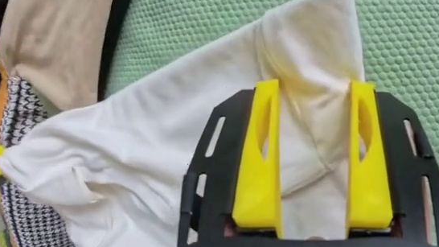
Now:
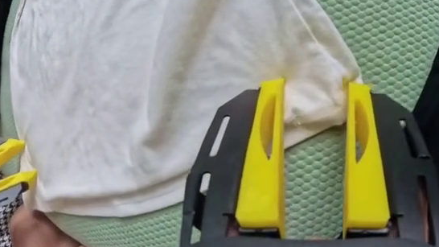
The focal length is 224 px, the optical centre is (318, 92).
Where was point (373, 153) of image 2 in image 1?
moved
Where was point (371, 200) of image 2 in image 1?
moved
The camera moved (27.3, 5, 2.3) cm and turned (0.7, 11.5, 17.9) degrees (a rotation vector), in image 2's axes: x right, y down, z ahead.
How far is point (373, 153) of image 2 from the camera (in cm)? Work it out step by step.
Same point in image 1: it moved, so can't triangulate
Depth: about 8.0 cm
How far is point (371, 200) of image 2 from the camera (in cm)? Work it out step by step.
Same point in image 1: it moved, so can't triangulate
Depth: about 6.5 cm
